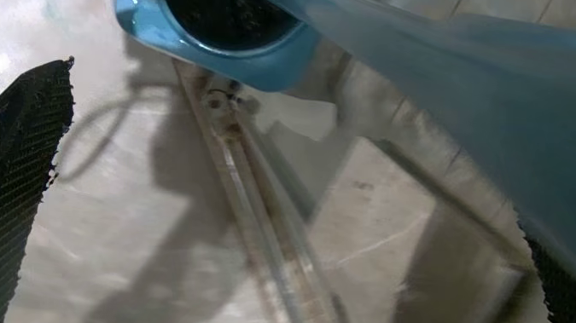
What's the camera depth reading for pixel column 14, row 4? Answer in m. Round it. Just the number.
0.38

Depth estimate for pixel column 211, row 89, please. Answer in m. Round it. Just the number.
0.39

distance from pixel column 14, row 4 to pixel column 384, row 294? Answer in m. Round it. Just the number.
0.34

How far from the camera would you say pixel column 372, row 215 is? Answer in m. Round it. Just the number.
0.21

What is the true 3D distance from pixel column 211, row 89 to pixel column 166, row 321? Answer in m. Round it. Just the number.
0.25

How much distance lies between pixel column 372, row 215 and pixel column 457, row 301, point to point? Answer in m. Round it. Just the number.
0.05

